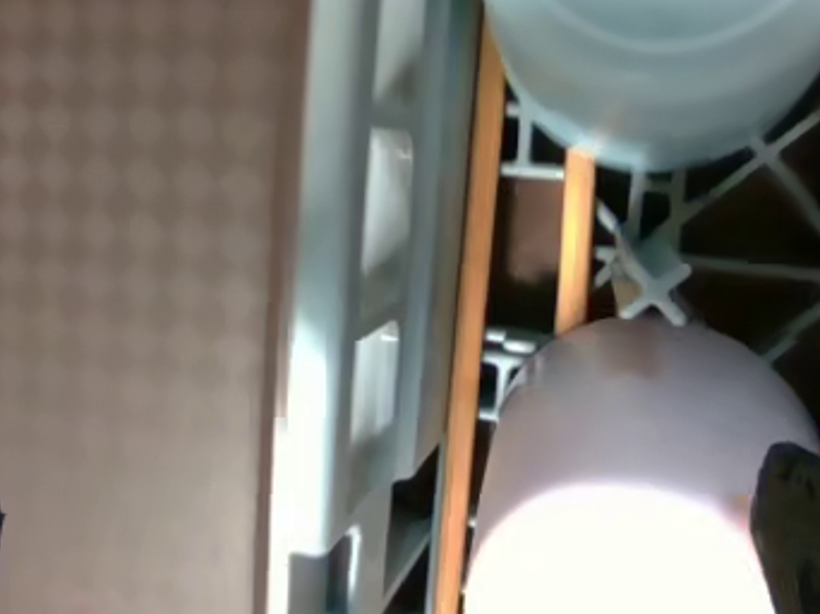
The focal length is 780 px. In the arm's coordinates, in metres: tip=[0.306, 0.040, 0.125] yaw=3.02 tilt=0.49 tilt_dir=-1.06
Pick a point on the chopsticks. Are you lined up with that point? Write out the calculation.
Chopsticks: at (473, 284)
Spot straight below the gripper: (491, 344)
Offset right in the image ≈ -0.004 m
Offset up in the image ≈ 0.016 m
Image right, in the arm's axes = (cos(yaw), sin(yaw)) = (cos(3.02), sin(3.02)) = (-0.993, 0.121)
Image up, in the arm's axes = (-sin(yaw), cos(yaw)) = (-0.121, -0.993)
Move = offset right * image right + offset up * image up = -0.004 * (-0.993, 0.121) + 0.016 * (-0.121, -0.993) = (0.002, -0.016) m
Goal = tip + move = (0.306, 0.040) + (0.002, -0.016) = (0.308, 0.024) m
Distance to move = sqrt(0.002^2 + (-0.016)^2) = 0.016 m
Lined up (within 0.02 m)? 0.016 < 0.02, so yes
